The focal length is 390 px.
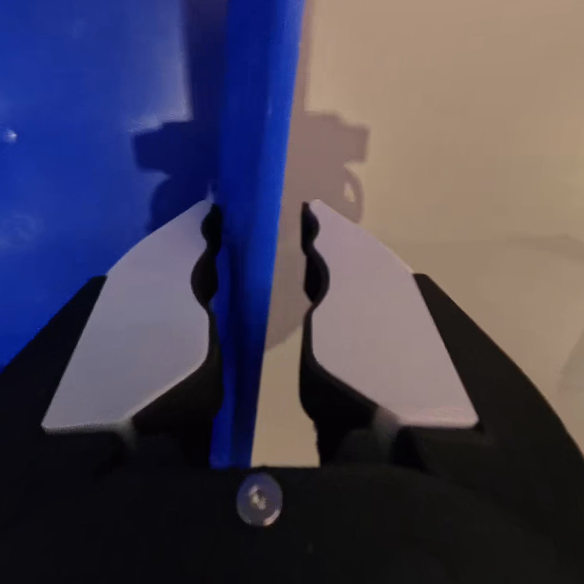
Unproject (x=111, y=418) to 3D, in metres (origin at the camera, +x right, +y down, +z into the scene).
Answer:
(-0.030, 0.020, 0.066)

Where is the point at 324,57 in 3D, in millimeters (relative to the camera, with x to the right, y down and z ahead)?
(13, -97, 146)

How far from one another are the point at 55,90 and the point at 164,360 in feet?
0.446

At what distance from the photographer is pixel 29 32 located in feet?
0.416

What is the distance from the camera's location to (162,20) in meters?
0.131

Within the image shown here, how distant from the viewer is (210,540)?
5.2 centimetres

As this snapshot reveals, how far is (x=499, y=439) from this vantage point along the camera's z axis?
68mm

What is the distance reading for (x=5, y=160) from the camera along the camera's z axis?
15.3cm

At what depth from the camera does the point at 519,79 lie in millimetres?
161

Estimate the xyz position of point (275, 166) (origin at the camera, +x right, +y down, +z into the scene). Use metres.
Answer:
(-0.005, -0.031, 0.090)

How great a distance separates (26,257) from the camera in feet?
0.591

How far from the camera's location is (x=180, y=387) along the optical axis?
71 millimetres

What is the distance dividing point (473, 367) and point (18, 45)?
185 millimetres

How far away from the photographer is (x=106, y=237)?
179 millimetres
